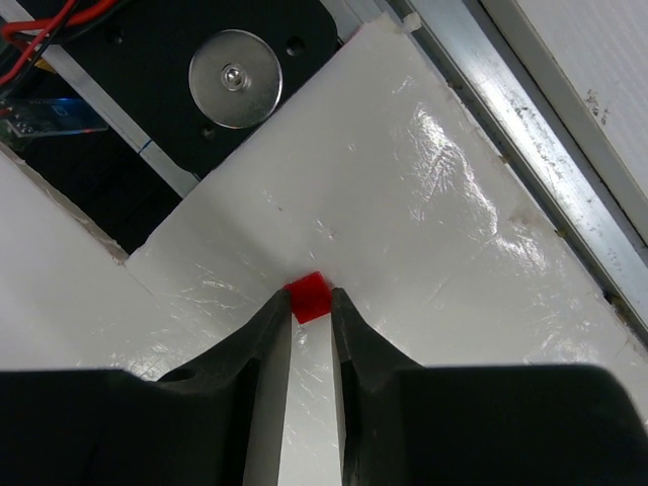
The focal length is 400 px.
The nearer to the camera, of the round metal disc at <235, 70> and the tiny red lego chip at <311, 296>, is the round metal disc.
